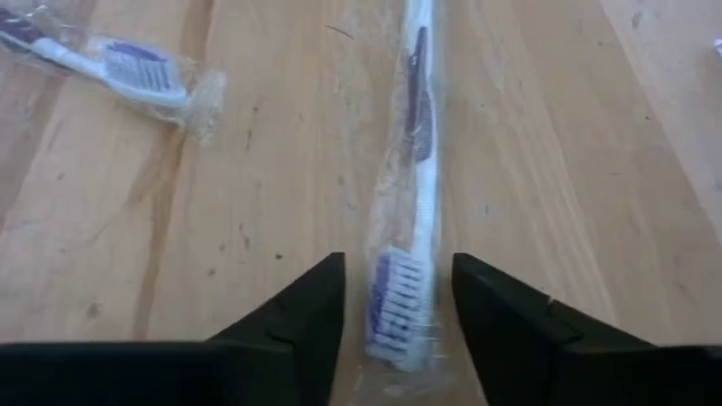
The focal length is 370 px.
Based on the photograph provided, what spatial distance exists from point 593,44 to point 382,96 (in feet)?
0.352

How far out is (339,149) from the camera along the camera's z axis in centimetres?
12.6

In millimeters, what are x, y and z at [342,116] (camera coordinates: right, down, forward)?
(-7, -32, 132)

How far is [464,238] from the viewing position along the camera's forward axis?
11.8 centimetres

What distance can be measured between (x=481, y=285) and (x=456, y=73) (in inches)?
3.81

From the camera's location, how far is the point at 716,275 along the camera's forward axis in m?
0.123

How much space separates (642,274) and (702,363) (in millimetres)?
103

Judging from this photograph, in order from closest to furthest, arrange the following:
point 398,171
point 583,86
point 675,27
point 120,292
point 120,292 → point 398,171 → point 583,86 → point 675,27

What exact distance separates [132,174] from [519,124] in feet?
0.453

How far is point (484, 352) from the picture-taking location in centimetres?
8.4

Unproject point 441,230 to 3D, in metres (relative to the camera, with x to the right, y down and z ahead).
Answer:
(0.026, 0.009, 0.118)

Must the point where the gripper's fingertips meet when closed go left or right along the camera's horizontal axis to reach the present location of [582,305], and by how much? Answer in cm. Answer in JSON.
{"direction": "right", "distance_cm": 5.8}

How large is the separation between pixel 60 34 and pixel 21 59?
1.5 cm

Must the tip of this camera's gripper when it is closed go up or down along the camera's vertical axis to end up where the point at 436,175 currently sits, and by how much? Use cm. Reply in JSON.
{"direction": "up", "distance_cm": 2.8}

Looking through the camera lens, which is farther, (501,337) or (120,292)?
(120,292)

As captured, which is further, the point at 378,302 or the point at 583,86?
the point at 583,86

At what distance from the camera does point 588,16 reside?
173mm

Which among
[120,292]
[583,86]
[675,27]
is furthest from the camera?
[675,27]

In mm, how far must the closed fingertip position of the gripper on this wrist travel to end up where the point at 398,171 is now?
33

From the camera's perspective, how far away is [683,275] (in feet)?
0.397

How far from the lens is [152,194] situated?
11.2cm

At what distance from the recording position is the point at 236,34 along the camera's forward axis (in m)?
0.143

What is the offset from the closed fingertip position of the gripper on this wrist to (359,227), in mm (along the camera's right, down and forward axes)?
(-12, -11, 5)

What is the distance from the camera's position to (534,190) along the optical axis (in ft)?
0.422

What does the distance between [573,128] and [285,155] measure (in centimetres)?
11.2

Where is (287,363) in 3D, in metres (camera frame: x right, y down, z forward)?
(-0.011, 0.023, 0.053)

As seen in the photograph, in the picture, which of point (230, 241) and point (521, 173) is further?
point (521, 173)
